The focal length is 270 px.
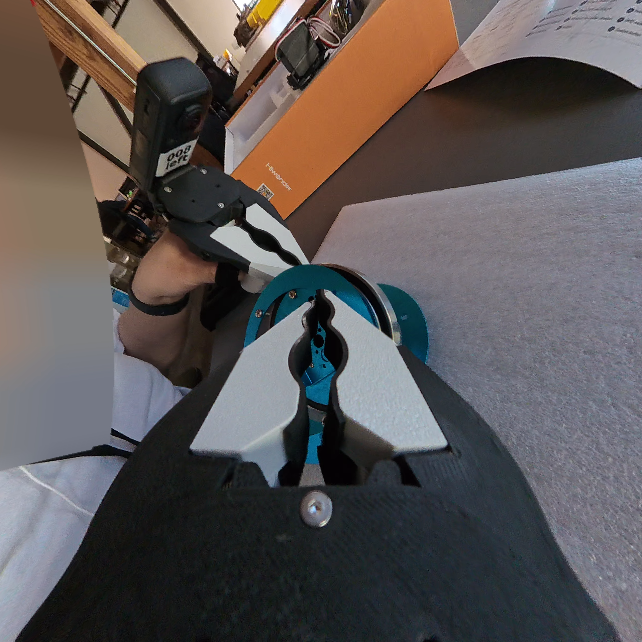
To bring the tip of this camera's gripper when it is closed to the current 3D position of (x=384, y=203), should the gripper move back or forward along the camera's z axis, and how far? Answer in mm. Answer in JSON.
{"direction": "forward", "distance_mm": 96}

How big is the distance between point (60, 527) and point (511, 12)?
1.837 feet

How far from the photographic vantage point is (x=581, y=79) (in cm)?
17.9

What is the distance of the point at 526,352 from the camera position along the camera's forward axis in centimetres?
12.7

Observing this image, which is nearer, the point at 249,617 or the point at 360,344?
the point at 249,617

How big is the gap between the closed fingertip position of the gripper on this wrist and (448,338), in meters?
0.078

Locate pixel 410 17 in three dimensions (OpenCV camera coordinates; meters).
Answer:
(0.086, -0.293, 0.260)

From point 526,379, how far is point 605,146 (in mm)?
142

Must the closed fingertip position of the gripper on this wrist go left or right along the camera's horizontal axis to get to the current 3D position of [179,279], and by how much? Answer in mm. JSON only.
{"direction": "left", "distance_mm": 143}

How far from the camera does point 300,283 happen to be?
0.562ft

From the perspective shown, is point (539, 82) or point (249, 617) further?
point (539, 82)

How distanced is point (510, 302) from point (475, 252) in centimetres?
4.2

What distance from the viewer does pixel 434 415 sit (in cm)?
7.2

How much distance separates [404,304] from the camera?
163mm

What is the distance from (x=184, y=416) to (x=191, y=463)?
15 mm

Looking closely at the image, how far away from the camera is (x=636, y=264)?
117 millimetres

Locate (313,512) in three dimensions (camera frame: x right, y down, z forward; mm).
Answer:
(-1, 38, 53)

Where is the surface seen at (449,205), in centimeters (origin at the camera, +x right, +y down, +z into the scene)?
(9.5, -8.5, 19.8)

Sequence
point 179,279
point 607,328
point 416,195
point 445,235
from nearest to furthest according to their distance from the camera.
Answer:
point 607,328, point 445,235, point 416,195, point 179,279

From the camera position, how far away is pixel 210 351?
39.6 cm

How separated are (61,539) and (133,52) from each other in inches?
113.28

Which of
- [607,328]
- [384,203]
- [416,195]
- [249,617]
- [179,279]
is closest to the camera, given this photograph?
[249,617]

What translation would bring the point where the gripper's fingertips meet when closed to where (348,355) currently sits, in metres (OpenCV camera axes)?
(0.011, 0.025, -0.060)

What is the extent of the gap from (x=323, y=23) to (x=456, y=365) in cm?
40.8

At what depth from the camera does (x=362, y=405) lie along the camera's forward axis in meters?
0.075

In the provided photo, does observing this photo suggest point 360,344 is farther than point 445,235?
No

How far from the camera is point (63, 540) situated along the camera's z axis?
0.189 metres
